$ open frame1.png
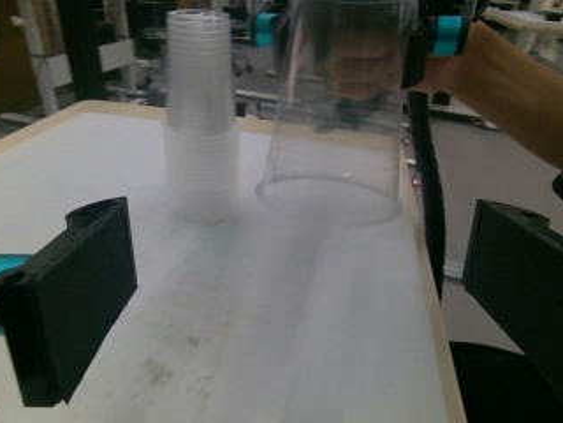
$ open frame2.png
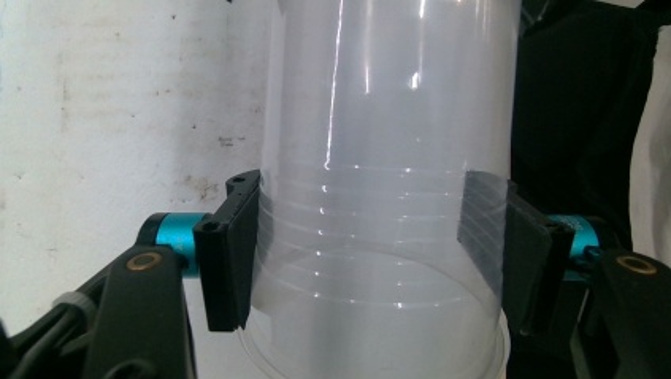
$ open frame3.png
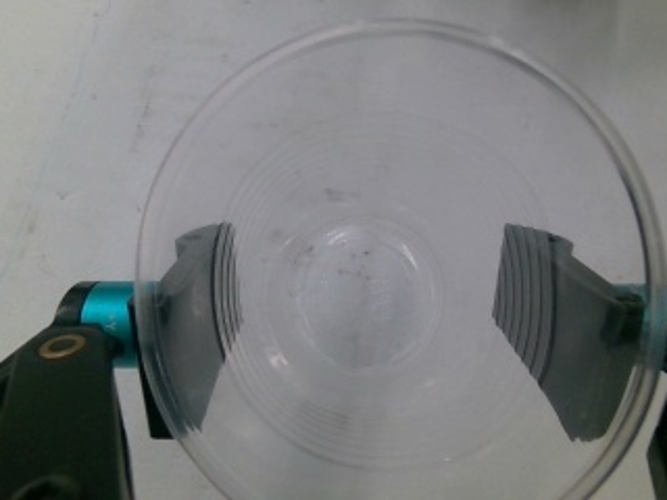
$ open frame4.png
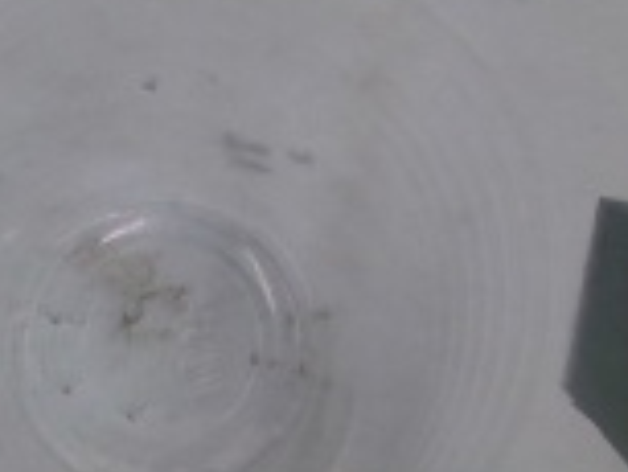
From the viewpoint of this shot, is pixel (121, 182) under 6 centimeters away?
No
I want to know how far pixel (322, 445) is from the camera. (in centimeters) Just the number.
14.7
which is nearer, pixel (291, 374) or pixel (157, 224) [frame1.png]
pixel (291, 374)
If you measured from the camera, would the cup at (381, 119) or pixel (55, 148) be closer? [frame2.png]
cup at (381, 119)
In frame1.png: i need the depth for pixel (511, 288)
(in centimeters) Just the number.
8.5
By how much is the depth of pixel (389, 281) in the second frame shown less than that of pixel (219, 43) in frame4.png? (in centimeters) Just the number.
7.4
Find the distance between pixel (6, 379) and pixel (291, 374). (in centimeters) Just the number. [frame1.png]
17.3
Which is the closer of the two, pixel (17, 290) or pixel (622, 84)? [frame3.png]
pixel (17, 290)
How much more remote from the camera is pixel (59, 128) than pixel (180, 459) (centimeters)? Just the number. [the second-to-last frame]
3.8
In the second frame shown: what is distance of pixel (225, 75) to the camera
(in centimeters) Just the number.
20.9
